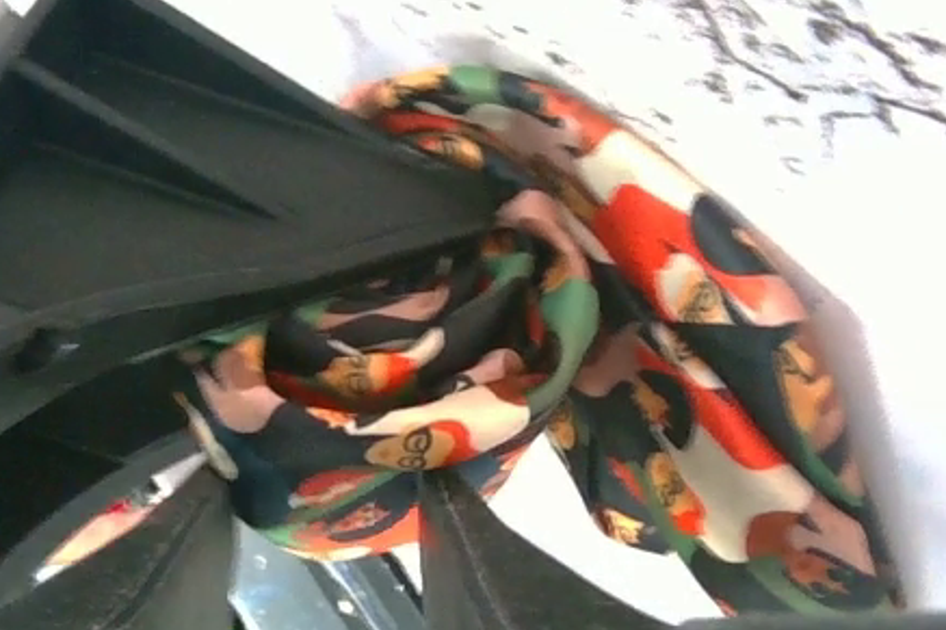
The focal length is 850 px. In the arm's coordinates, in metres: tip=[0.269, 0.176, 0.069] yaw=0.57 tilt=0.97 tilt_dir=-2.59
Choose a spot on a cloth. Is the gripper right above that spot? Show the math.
Cloth: at (620, 319)
Spot straight below the gripper: (560, 338)
Error right in the image ≈ 0.015 m
Error up in the image ≈ 0.021 m
Image right, in the arm's axes = (cos(yaw), sin(yaw)) = (cos(0.57), sin(0.57)) = (0.842, 0.540)
Image up, in the arm's axes = (-sin(yaw), cos(yaw)) = (-0.540, 0.842)
Move = error right · image right + error up · image up = 0.015 · (0.842, 0.540) + 0.021 · (-0.540, 0.842) = (0.001, 0.026) m
Target = tip + move = (0.269, 0.176) + (0.001, 0.026) = (0.270, 0.202) m
Distance to move = √(0.001² + 0.026²) = 0.026 m
Lined up (within 0.02 m)? 0.026 ≥ 0.02, so no
